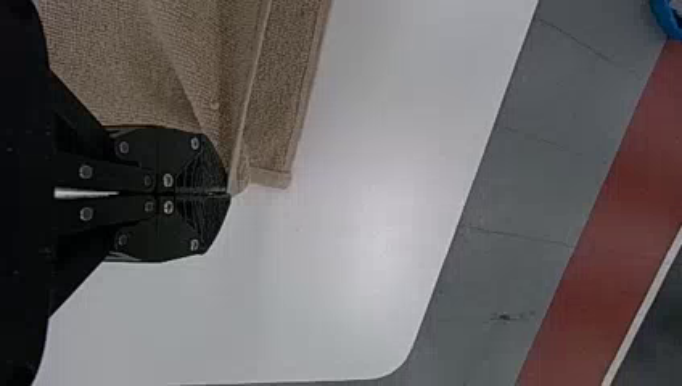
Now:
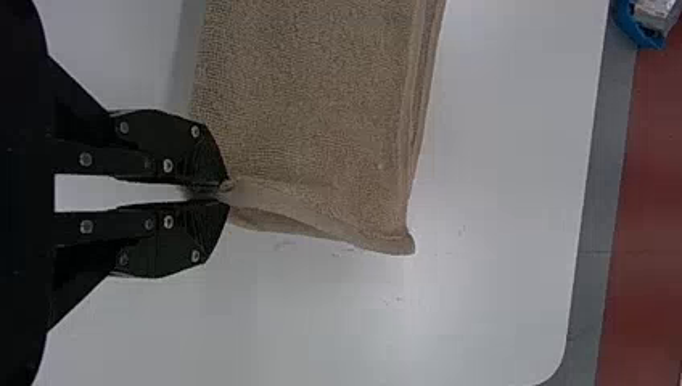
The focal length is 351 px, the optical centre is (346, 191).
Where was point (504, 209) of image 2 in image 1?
[356, 212]
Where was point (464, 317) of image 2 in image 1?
[291, 311]
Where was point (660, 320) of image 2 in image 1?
[605, 316]
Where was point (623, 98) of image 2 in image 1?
[633, 94]
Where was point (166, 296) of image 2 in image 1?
out of view
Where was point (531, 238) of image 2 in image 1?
[387, 245]
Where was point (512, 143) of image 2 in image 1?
[377, 143]
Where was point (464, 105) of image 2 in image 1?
[317, 93]
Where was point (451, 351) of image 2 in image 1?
[272, 341]
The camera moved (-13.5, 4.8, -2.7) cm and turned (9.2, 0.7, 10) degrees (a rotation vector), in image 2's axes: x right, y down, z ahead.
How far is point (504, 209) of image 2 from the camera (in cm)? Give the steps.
Same point in image 1: (356, 212)
Lens distortion: small
Corrected for the turn = (356, 212) rotated by (-9.2, -0.7, -10) degrees = (360, 268)
Shift in x = 360 − 504 = -144 px
Pixels from centre = 360 − 346 = 14 px
Depth = (focal length × move right − pixels from centre × move ahead) / shift = (351 × (-13.5) − 14 × (-2.7)) / (-144) = (-4738.5 − (-37.8)) / (-144) = -4700.7 / (-144) = 32.6 cm
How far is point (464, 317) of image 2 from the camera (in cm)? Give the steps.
Same point in image 1: (291, 311)
Lens distortion: small
Corrected for the turn = (291, 311) rotated by (-9.2, -0.7, -10) degrees = (311, 387)
Shift in x = 311 − 464 = -153 px
Pixels from centre = 311 − 346 = -35 px
Depth = (focal length × move right − pixels from centre × move ahead) / shift = (351 × (-13.5) − (-35) × (-2.7)) / (-153) = (-4738.5 − 94.5) / (-153) = -4833 / (-153) = 31.6 cm
